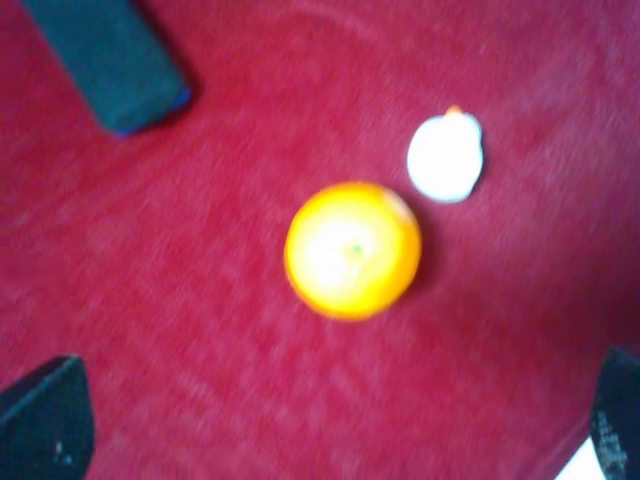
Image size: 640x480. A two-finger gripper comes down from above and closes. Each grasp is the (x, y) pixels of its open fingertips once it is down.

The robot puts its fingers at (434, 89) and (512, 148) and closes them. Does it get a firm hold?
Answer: No

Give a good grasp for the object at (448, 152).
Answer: [[391, 154], [494, 156]]

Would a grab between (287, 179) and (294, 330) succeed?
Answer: No

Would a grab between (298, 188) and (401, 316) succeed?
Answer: Yes

